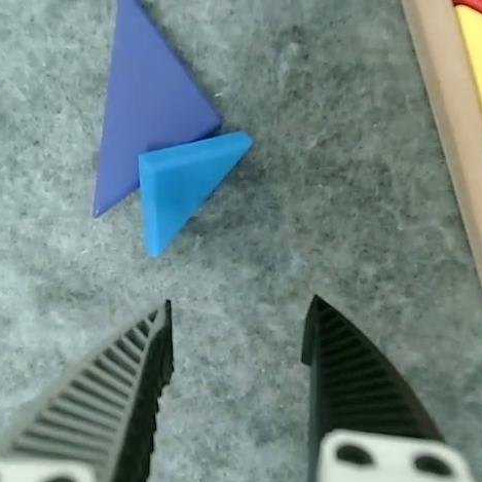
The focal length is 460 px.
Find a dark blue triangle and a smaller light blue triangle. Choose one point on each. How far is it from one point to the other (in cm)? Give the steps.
Dark blue triangle: at (144, 113), depth ~ 13.8 cm
Smaller light blue triangle: at (181, 185), depth ~ 13.7 cm
Difference in the image plane ~ 2.4 cm
Depth difference = 13.8 - 13.7 = 0.1 cm
Total distance = sqrt(difference in the image plane**2 + depth difference**2) = sqrt(2.4**2 + 0.1**2) = 2.4 cm
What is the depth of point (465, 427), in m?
0.165
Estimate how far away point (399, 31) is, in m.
0.145
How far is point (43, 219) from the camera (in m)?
0.152
